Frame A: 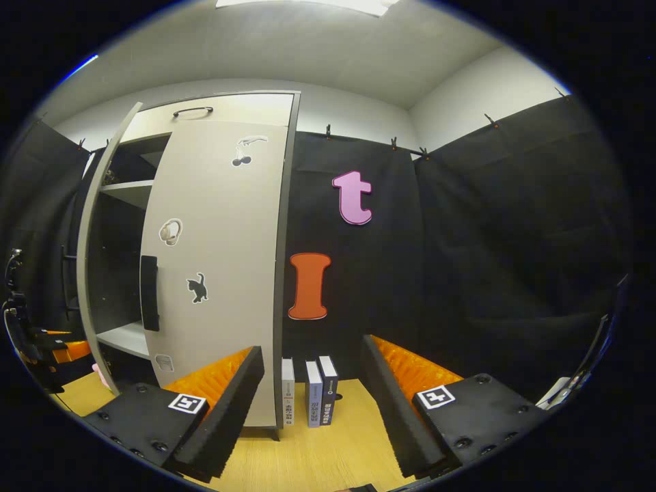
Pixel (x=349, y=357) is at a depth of 91 centimetres.
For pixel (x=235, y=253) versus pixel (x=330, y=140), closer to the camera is pixel (x=235, y=253).
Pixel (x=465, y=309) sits 80 centimetres from the camera.
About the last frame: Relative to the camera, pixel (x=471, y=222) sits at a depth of 84 centimetres.
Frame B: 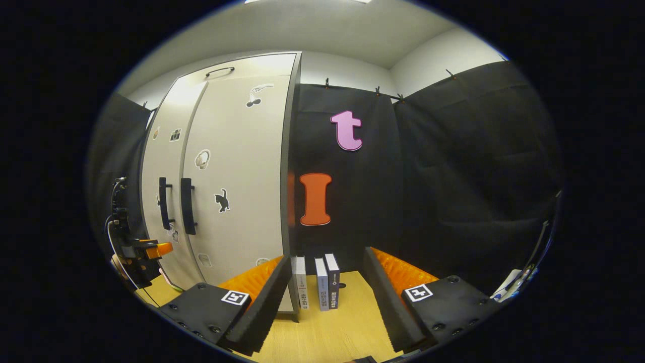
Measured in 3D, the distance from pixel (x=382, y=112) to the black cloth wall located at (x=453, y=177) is 71 centimetres.
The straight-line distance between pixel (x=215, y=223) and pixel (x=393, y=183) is 97 centimetres.
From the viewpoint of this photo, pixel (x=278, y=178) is 38 centimetres away.
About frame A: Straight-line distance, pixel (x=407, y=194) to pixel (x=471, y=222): 39 centimetres.
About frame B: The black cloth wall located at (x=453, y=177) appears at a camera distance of 66 centimetres.
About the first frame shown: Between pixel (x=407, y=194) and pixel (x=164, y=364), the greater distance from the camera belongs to pixel (x=407, y=194).
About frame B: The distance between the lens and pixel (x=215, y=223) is 35 centimetres.
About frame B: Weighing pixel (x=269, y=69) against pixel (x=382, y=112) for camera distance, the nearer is pixel (x=269, y=69).
